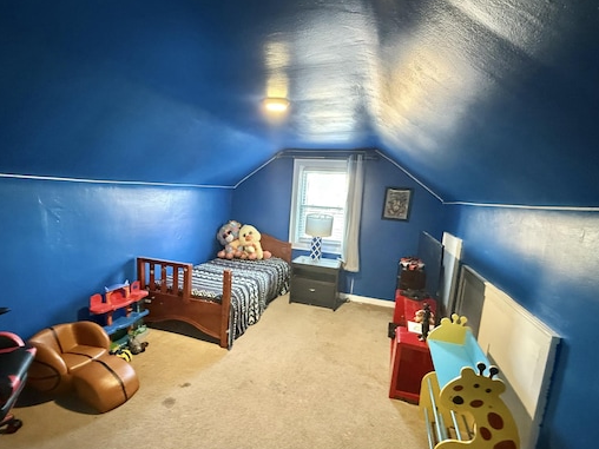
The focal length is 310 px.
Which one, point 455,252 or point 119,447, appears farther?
point 455,252

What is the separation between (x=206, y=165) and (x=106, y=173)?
110 centimetres

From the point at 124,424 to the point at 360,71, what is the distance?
2360 millimetres

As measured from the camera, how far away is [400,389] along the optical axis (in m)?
2.28

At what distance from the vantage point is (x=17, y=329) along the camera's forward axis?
2.02 meters

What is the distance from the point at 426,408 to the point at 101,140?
2790mm

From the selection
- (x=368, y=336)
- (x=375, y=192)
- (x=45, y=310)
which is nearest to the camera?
(x=45, y=310)

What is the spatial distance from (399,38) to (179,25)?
793 millimetres

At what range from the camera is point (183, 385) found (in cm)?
214

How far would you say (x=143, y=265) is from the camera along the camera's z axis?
117 inches

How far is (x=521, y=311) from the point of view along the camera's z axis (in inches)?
58.6

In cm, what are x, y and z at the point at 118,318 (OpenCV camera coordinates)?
(-165, 86, 266)

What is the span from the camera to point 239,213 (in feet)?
15.9

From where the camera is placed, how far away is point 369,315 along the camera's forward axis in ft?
12.8

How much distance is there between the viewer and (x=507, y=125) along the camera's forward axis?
3.79 feet

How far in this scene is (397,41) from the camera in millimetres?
1135

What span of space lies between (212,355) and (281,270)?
1.78 metres

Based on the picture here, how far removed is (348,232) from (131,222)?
8.80 feet

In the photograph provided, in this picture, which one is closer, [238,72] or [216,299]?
[238,72]

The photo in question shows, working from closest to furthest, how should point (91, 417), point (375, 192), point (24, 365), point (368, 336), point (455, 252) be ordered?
point (24, 365), point (91, 417), point (455, 252), point (368, 336), point (375, 192)

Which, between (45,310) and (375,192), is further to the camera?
(375,192)

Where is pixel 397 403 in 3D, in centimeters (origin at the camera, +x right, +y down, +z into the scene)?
(69, 129, 221)

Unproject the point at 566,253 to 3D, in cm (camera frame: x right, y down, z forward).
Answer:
(102, 12, 127)
